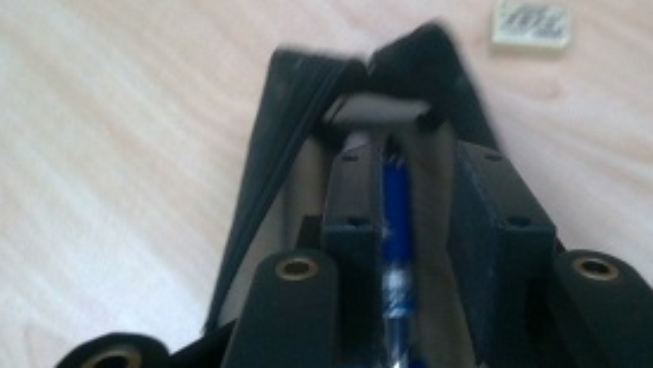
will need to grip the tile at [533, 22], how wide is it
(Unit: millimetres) 23 mm
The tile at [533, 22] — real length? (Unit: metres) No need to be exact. 0.03 m
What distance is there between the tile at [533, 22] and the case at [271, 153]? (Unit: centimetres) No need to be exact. 14 cm
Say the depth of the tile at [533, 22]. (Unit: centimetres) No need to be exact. 23 cm
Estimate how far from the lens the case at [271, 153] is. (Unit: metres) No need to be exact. 0.15 m
